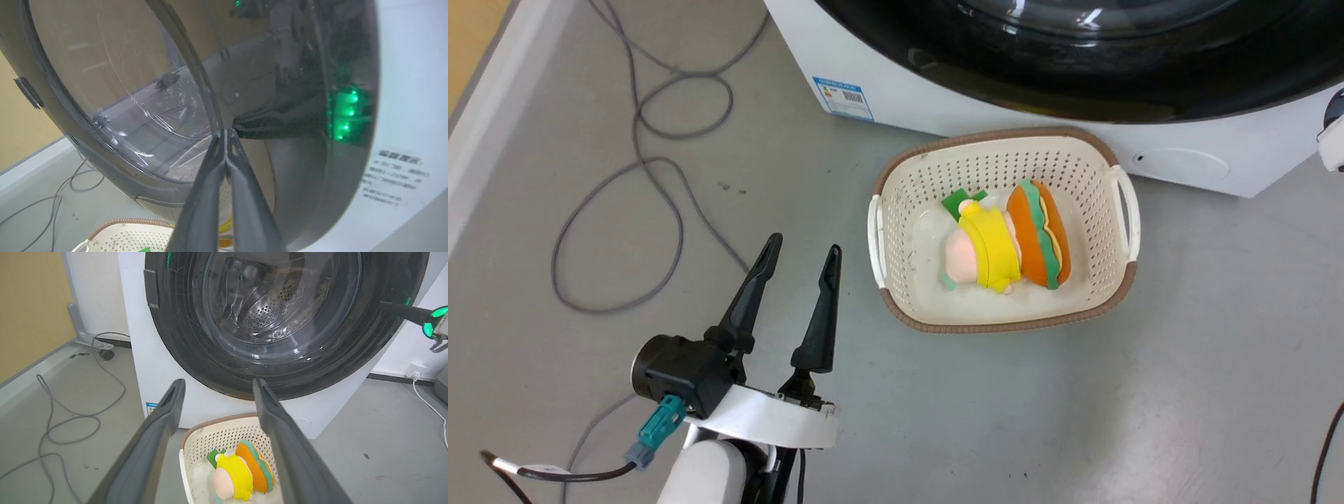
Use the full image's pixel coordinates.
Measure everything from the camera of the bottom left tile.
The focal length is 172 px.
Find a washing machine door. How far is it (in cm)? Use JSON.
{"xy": [196, 357], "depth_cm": 38.9}
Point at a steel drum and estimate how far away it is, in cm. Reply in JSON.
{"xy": [276, 304], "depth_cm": 40.3}
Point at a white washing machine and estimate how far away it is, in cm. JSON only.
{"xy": [140, 357], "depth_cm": 42.2}
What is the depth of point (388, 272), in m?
0.285
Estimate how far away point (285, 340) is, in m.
0.448
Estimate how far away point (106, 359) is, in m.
0.905
